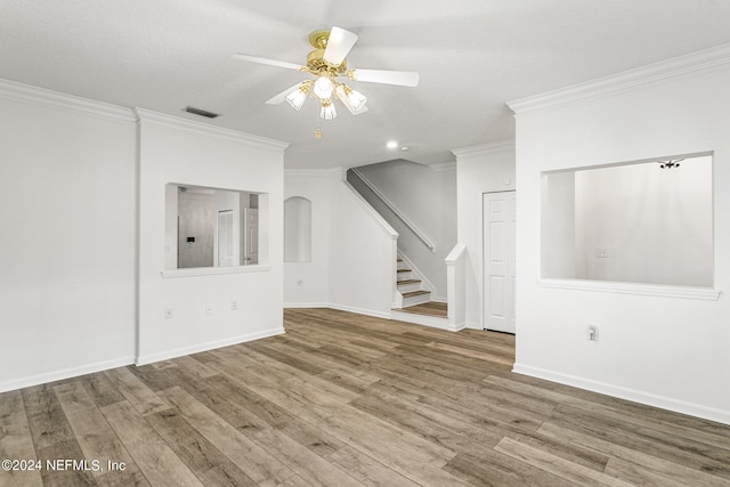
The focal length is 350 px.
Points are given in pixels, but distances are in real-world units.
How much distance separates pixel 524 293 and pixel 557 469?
1751 mm

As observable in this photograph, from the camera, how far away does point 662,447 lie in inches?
86.4

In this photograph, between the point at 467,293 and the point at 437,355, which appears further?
the point at 467,293

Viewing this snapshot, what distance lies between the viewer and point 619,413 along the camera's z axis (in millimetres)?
2641

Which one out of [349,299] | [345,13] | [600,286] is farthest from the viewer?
[349,299]

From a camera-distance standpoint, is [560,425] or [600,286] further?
[600,286]

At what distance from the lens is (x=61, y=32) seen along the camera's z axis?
228cm

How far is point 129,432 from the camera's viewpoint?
238 centimetres

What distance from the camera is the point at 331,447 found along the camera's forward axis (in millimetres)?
2207

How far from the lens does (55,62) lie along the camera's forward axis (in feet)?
8.73

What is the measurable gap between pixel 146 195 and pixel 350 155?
3009 mm

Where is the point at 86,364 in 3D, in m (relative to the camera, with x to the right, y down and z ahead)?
(-2.76, 1.20, 3.42)

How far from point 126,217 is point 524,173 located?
416 centimetres

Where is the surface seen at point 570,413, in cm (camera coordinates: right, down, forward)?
(157, 130, 264)

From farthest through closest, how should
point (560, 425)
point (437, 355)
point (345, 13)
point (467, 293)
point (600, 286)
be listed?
point (467, 293)
point (437, 355)
point (600, 286)
point (560, 425)
point (345, 13)

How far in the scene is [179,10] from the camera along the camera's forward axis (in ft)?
6.81

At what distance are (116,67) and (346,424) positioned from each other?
3285 mm

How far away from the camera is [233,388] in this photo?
3.08m

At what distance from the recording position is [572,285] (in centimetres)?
319

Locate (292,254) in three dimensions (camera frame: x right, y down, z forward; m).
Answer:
(-1.50, 0.24, 7.17)

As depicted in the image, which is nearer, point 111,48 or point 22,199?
point 111,48

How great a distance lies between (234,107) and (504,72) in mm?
2604

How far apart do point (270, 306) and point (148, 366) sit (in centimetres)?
160
